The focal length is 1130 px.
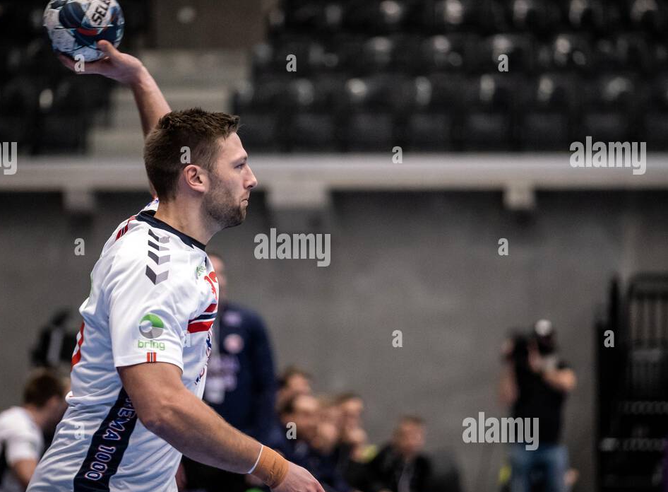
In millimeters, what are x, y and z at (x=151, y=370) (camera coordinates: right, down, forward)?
(-425, 289, 2613)

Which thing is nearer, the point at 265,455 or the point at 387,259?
the point at 265,455

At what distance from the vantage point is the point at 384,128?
1066 centimetres

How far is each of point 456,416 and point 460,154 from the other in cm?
249

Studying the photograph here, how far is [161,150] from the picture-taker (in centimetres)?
302

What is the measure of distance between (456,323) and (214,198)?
8065 millimetres

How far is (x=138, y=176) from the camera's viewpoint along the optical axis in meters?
10.5

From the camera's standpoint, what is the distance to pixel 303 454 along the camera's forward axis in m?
7.51

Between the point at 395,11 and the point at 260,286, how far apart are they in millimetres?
3356

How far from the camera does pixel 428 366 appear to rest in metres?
10.9

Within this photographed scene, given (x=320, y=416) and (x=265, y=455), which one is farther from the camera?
(x=320, y=416)

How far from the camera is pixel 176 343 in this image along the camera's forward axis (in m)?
2.69

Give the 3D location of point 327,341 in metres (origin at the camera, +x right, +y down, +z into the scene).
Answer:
(-0.07, 0.93, 11.01)

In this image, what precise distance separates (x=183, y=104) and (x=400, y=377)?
3562mm

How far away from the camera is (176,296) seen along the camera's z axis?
2.76m

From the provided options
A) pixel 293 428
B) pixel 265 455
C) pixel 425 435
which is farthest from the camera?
pixel 425 435

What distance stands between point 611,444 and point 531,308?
179cm

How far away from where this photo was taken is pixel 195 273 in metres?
2.87

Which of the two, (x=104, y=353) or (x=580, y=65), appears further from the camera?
(x=580, y=65)

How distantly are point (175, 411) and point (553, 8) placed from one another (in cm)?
1024

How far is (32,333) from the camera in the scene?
36.1ft

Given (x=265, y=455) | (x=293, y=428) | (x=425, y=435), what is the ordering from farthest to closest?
(x=425, y=435) → (x=293, y=428) → (x=265, y=455)

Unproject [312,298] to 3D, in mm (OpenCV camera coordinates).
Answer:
(-211, 514, 11044)
